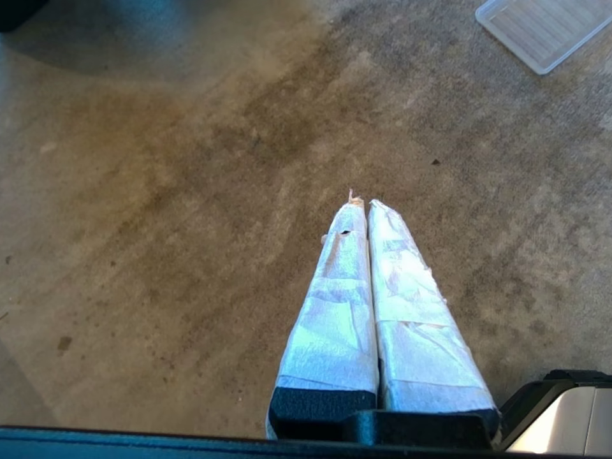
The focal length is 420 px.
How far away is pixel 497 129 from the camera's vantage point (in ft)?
2.38

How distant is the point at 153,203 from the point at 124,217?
0.176ft

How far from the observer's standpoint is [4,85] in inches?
31.36

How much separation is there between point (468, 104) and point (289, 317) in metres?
0.50

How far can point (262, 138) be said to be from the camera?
0.74 metres

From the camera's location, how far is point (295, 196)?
707 mm

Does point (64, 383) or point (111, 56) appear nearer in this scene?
point (64, 383)

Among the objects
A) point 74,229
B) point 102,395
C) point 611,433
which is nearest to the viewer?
point 611,433

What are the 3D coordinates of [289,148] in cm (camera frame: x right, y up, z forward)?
(-2.8, 14.2, 73.3)

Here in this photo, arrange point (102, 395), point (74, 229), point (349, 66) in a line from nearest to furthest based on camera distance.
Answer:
point (102, 395)
point (74, 229)
point (349, 66)

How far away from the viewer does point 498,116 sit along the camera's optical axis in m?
0.73

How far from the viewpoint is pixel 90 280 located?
68.2 cm

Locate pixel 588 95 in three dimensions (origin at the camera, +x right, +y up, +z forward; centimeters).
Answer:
(52.3, 24.8, 73.6)

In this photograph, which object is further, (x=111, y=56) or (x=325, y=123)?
(x=111, y=56)

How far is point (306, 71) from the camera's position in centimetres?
77.6

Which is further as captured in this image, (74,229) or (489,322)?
(74,229)

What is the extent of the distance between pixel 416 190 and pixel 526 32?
40.4 cm

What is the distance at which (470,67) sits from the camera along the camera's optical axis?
76.3 cm

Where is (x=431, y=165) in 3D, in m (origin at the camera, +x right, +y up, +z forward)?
(0.219, 0.112, 0.711)

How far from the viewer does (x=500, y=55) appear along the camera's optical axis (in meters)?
0.77

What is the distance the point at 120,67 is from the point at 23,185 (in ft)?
0.91

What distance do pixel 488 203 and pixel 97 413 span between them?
70.5 cm

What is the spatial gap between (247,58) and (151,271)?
430 millimetres
